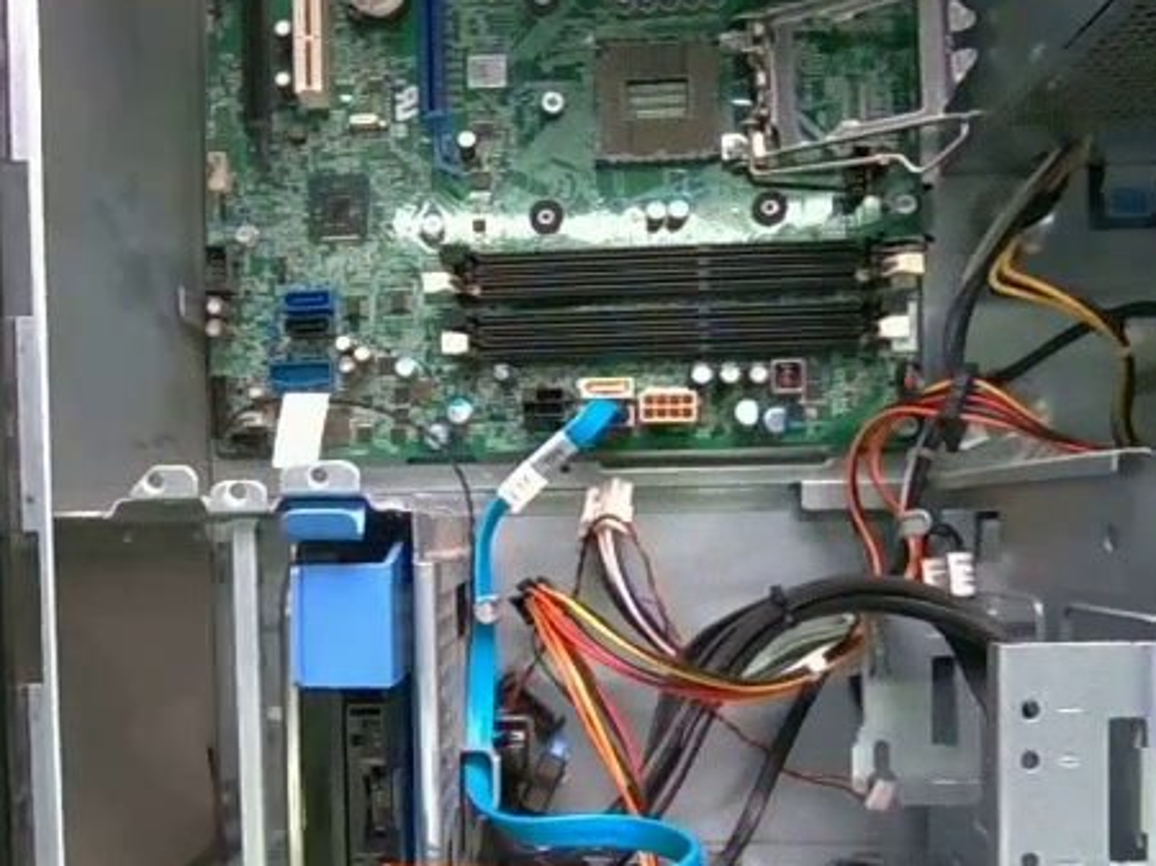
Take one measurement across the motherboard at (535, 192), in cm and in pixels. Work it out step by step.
True size ≈ 24.3 cm
Opposite edges: (209, 192), (923, 192)
Size in pixels = 923 - 209 = 714 px
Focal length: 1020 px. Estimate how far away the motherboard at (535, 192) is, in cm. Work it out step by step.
Depth = focal length · true size / size in pixels = 1020 · 24.3 / 714 = 34.7 cm
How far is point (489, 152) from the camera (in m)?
0.348
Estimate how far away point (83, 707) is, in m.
0.269
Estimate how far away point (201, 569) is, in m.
0.359
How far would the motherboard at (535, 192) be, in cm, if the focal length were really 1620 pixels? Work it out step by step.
Depth = focal length · true size / size in pixels = 1620 · 24.3 / 714 = 55.1 cm
